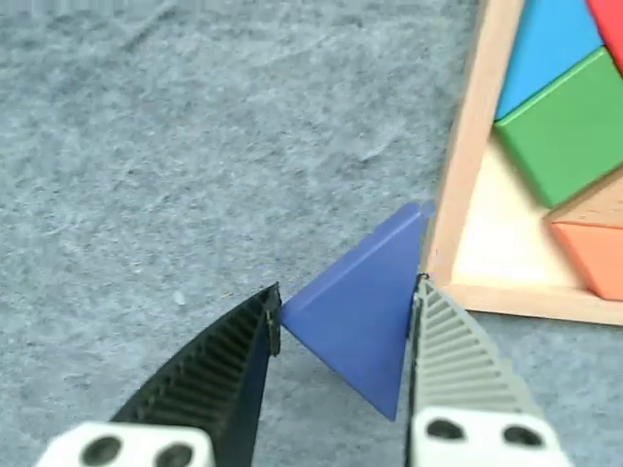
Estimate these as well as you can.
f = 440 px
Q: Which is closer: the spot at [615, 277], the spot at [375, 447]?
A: Out of the spot at [615, 277] and the spot at [375, 447], closest to the camera is the spot at [615, 277].
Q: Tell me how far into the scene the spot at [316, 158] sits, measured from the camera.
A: The spot at [316, 158] sits 14.9 cm from the camera.
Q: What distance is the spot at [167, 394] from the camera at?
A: The camera sees the spot at [167, 394] at a depth of 8.6 cm.
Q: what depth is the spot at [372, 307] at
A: The distance between the lens and the spot at [372, 307] is 12.7 cm.
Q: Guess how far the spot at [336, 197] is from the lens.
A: Seen from the camera, the spot at [336, 197] lies at a depth of 15.4 cm.
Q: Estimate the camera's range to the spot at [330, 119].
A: Seen from the camera, the spot at [330, 119] lies at a depth of 14.5 cm.
